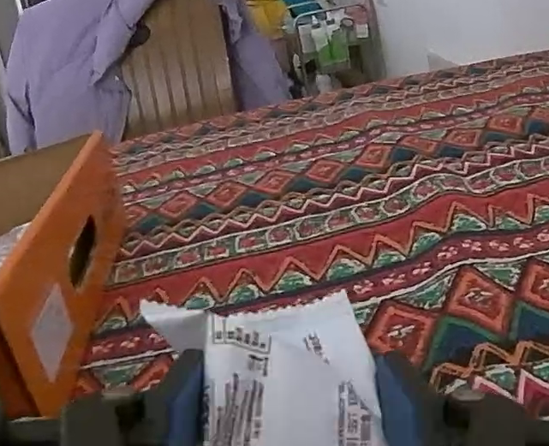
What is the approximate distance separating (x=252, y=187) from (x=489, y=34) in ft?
2.79

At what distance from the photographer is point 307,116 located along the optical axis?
594 mm

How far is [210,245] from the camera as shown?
385mm

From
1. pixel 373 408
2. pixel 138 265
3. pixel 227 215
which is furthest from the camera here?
pixel 227 215

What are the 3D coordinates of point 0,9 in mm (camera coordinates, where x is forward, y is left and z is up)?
(3996, 1926, 1481)

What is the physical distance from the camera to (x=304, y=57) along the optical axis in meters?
1.95

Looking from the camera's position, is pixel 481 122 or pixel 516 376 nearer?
pixel 516 376

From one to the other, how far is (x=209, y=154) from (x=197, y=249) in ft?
0.60

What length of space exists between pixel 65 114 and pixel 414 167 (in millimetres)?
915

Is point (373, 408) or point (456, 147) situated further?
point (456, 147)

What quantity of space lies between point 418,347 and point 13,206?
307 millimetres

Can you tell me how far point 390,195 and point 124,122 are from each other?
0.89 m

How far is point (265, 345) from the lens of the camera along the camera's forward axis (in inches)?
4.98

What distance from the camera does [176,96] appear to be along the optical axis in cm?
117.2

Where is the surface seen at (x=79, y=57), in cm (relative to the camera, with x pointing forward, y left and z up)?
(114.9, 37.3, 31.3)

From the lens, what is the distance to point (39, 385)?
23.6 cm

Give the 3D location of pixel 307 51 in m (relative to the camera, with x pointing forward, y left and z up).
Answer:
(1.941, -0.100, 0.534)

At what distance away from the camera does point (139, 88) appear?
3.843 feet

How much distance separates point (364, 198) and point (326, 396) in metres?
0.28

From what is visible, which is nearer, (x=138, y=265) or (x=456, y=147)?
(x=138, y=265)

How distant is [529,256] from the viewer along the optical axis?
0.29 m

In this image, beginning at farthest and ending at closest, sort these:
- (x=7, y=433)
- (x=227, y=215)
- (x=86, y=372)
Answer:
(x=227, y=215) → (x=86, y=372) → (x=7, y=433)

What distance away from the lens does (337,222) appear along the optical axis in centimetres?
37.2
